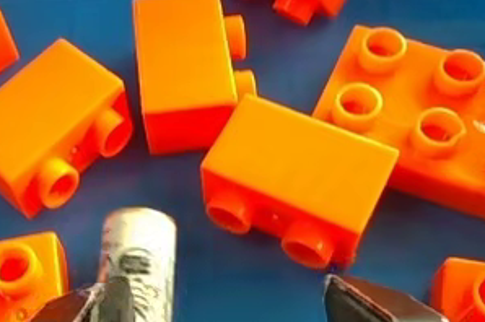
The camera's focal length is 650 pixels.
Q: Tallying items from right to left across the image, does the silver battery located at <137, 251> get tallied before the orange brick located at <285, 174>? Answer in JSON.
A: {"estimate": "no"}
Q: If the image's left-right axis were reversed, which side of the orange brick located at <285, 174> would the silver battery located at <137, 251> be on: left or right? Answer in JSON.
A: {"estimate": "right"}
Q: After mirroring the image top-to-bottom, which would appear higher, the orange brick located at <285, 174> or the silver battery located at <137, 251>? Answer in JSON.
A: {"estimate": "the silver battery"}
Q: If this photo were turned upside down, which would then appear lower in it: the silver battery located at <137, 251> or the orange brick located at <285, 174>? Answer in JSON.
A: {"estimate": "the orange brick"}
